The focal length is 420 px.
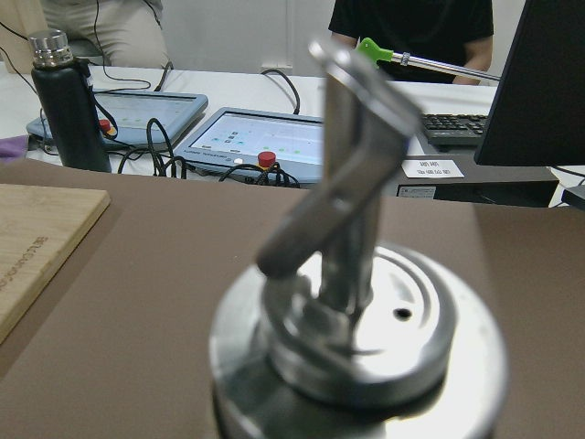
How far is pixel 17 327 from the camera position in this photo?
33.4 centimetres

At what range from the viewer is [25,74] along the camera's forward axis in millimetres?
1117

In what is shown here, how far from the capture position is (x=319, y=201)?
179 millimetres

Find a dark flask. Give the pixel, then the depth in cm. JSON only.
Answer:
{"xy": [65, 101], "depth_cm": 60.7}

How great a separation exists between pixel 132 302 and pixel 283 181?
11.38 inches

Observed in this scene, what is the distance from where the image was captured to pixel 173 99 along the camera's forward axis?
2.947 ft

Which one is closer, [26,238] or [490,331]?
[490,331]

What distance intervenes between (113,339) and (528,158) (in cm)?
46.9

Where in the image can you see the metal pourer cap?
(356, 320)

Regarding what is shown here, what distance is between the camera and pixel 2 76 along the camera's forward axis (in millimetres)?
1103

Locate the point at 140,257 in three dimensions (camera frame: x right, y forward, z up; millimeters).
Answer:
(-145, 400, -37)

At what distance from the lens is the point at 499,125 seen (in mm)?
458

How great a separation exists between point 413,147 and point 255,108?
361mm

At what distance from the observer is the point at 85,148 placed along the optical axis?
654 mm

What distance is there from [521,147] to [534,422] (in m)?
0.309

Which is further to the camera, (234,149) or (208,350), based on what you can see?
(234,149)

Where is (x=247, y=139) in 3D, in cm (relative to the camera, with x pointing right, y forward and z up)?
(-8.3, 76.0, 14.2)

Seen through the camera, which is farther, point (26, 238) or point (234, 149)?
point (234, 149)

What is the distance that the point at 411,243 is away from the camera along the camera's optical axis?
41.8 cm
